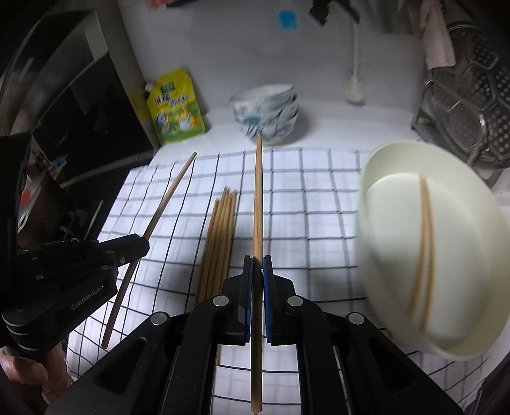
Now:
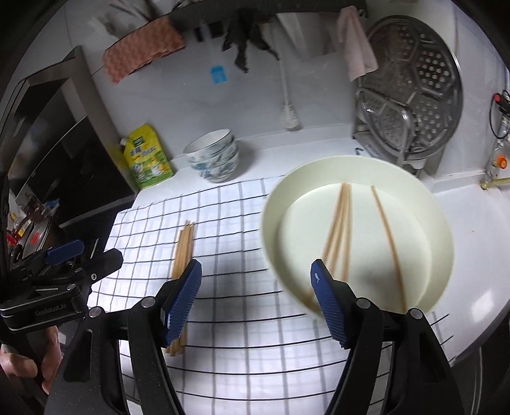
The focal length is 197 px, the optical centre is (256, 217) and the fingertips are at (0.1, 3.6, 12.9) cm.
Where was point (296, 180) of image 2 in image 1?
[381, 159]
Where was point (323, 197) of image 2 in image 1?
[404, 186]
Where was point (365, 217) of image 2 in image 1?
[446, 223]
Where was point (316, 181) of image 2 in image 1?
[397, 166]
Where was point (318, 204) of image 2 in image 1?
[400, 193]
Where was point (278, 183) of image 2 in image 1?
[368, 159]
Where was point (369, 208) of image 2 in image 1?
[448, 213]
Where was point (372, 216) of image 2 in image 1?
[452, 224]
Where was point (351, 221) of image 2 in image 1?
[432, 223]
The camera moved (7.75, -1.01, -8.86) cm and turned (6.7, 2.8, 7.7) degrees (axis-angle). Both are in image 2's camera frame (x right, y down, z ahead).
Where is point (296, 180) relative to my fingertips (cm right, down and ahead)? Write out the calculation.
Same point in image 1: (381, 159)
Lens distortion: too large to triangulate
Estimated depth ≈ 31.4 cm
Right of the camera ≈ 6.7 cm
Down from the camera ≈ -6.2 cm
From the fingertips = (right, down, depth) - fingertips = (6.7, -6.2, 31.4) - (0.1, 3.6, 12.9) = (6.6, -9.8, 18.5) cm
Between the fingers? no
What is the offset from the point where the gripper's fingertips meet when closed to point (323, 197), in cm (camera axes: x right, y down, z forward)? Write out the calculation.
Same point in image 1: (404, 186)
Lens distortion: too large to triangulate
Estimated depth ≈ 32.8 cm
Right of the camera ≈ 11.8 cm
Down from the camera ≈ -3.6 cm
From the fingertips = (right, down, depth) - fingertips = (11.8, -3.6, 32.8) - (0.1, 3.6, 12.9) = (11.7, -7.2, 19.9) cm
Between the fingers? no
